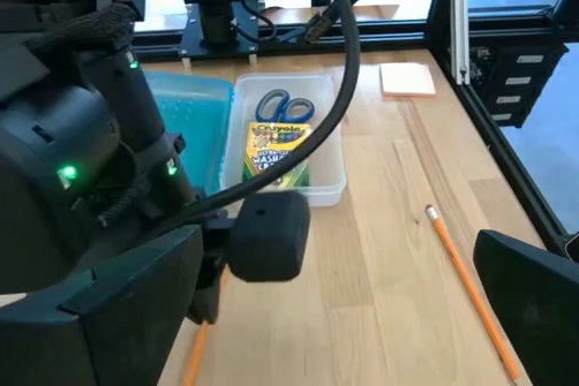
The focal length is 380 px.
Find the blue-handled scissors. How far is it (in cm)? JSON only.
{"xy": [277, 110], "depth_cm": 50.6}
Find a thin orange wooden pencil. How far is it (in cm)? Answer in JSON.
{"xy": [436, 225], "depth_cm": 39.2}
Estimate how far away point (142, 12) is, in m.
0.162
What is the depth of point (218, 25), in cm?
58.0
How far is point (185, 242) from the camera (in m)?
0.094
